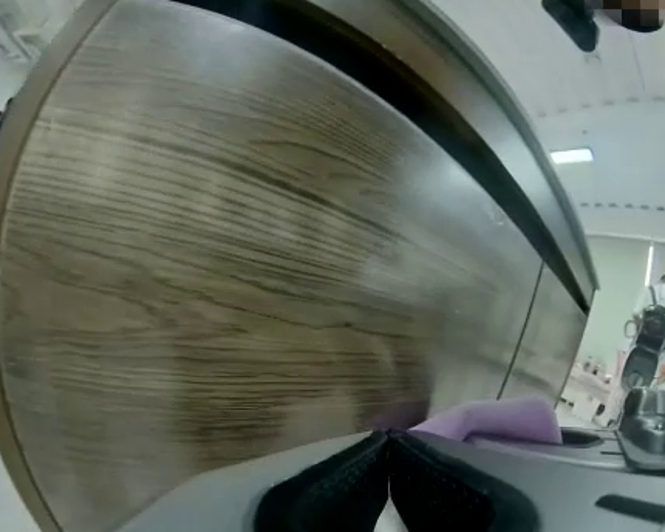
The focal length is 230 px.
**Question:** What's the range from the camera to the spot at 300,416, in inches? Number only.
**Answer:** 3.9

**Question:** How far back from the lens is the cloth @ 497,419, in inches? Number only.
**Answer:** 3.9

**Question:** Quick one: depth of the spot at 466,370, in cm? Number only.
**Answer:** 14.9

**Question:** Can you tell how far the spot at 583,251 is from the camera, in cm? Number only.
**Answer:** 24.7

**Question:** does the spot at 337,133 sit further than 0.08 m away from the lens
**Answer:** Yes

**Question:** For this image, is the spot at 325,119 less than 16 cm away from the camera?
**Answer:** Yes

